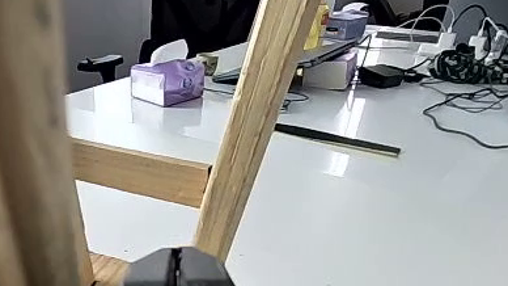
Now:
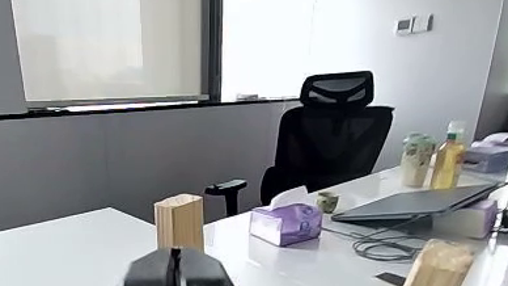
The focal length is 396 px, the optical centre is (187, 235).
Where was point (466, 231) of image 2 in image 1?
[331, 84]
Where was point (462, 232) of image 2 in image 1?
[328, 86]
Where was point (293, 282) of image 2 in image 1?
[181, 134]
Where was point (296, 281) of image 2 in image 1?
[183, 133]
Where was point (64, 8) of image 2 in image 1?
out of view
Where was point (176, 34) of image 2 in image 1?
out of view
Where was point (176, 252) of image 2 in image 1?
on the gripper
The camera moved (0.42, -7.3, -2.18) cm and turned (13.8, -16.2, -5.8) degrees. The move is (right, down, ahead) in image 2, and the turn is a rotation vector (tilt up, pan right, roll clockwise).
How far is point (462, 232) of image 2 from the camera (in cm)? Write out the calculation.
In image 1: (328, 86)
Lens distortion: small
Corrected for the turn = (328, 86) rotated by (-13.8, 16.2, 5.8) degrees = (471, 195)
Parallax in y = 195 - 232 = -37 px
Pixels from centre = 195 - 235 = -40 px
Depth = (focal length × move down - pixels from centre × move ahead) / parallax = (396 × (-7.3) - (-40) × (-2.18)) / (-37) = (-2890.8 - 87.2) / (-37) = -2978 / (-37) = 80.5 cm
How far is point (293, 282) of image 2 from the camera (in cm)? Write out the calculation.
In image 1: (181, 134)
Lens distortion: small
Corrected for the turn = (181, 134) rotated by (-13.8, 16.2, 5.8) degrees = (300, 236)
Parallax in y = 236 - 282 = -46 px
Pixels from centre = 236 - 235 = 1 px
Depth = (focal length × move down - pixels from centre × move ahead) / parallax = (396 × (-7.3) - 1 × (-2.18)) / (-46) = (-2890.8 - (-2.18)) / (-46) = -2888.62 / (-46) = 62.8 cm
